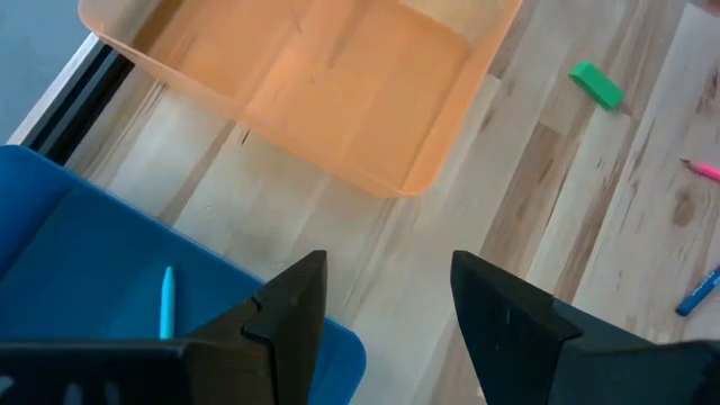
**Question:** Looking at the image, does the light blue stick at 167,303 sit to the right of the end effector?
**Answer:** nope

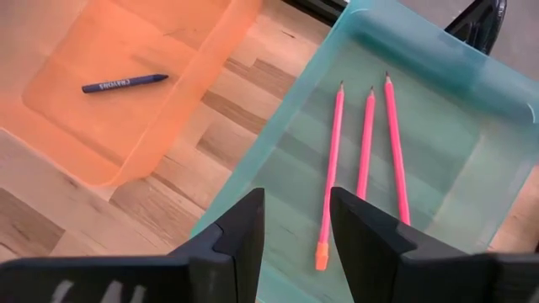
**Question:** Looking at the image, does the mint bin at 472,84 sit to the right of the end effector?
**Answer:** yep

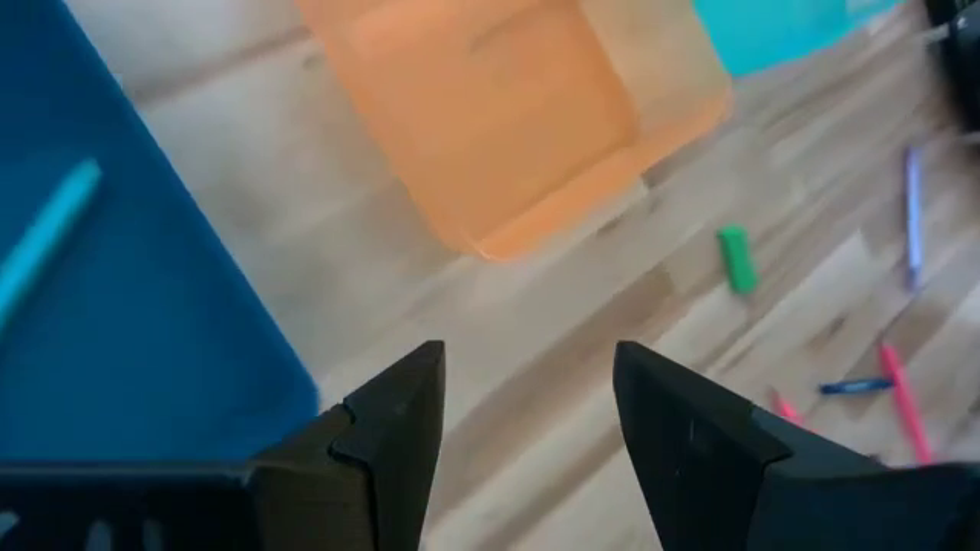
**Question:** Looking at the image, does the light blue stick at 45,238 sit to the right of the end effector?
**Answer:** nope

